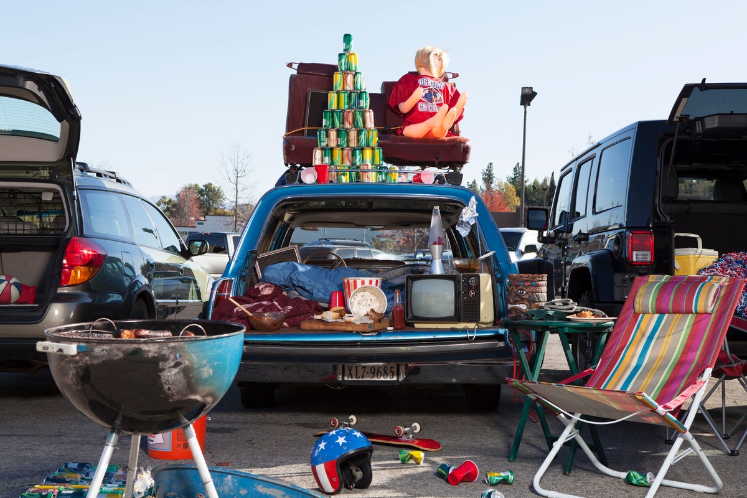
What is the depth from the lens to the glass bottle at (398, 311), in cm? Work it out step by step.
Edge pixels: (397, 289), (398, 329)
Physical size across the line of sight ≈ 25.4 cm
Size in the image = √((398 - 397)² + (329 - 289)²) = 40 px
Focal length ≈ 780 px
Distance from the camera = focal length × physical size / size in the image = 780 × 25.4 / 40 = 495.3 cm
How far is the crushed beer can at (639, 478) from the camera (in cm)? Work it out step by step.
Edge pixels: (625, 477), (653, 480)
Physical size across the line of sight ≈ 14.3 cm
Size in the image = √((653 - 625)² + (480 - 477)²) = 28 px
Distance from the camera = focal length × physical size / size in the image = 780 × 14.3 / 28 = 398.4 cm
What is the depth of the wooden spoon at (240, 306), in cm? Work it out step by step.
Edge pixels: (228, 297), (251, 316)
Physical size across the line of sight ≈ 18.8 cm
Size in the image = √((251 - 228)² + (316 - 297)²) = 30 px
Distance from the camera = focal length × physical size / size in the image = 780 × 18.8 / 30 = 488.8 cm
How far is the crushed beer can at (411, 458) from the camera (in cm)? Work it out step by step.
Edge pixels: (398, 456), (424, 457)
Physical size across the line of sight ≈ 13.7 cm
Size in the image = √((424 - 398)² + (457 - 456)²) = 26 px
Distance from the camera = focal length × physical size / size in the image = 780 × 13.7 / 26 = 411.0 cm
